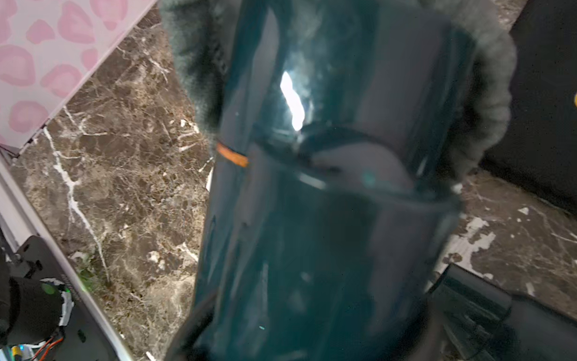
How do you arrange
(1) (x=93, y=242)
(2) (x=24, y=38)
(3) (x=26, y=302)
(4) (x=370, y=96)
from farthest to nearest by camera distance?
(2) (x=24, y=38) → (1) (x=93, y=242) → (3) (x=26, y=302) → (4) (x=370, y=96)

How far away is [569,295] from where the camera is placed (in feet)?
0.884

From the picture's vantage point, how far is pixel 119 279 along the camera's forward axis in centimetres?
33.6

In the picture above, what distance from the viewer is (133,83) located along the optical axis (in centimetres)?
44.6

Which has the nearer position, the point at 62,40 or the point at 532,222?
the point at 532,222

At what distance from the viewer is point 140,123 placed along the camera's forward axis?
41.6cm

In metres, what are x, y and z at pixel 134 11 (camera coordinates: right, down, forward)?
(-0.276, -0.279, 0.559)

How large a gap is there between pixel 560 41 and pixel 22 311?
1.867 ft

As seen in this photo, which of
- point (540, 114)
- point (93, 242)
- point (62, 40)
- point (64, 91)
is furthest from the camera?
point (64, 91)

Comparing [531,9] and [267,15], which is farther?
[531,9]

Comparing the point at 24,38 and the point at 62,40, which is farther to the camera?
the point at 62,40

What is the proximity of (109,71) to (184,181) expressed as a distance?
23.5 cm

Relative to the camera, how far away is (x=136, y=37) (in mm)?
481

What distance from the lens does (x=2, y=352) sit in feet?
1.067

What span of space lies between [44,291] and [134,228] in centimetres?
11.0

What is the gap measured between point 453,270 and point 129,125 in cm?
40.2

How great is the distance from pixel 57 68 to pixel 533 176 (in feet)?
2.127

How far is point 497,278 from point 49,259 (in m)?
0.472

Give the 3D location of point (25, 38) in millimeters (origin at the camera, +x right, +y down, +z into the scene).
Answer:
(-395, -198, 449)

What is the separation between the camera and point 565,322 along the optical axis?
0.718 ft

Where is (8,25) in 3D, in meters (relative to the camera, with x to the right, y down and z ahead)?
(-0.402, -0.207, 0.426)

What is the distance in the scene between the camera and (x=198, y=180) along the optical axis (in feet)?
1.199

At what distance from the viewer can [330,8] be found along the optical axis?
0.054 meters
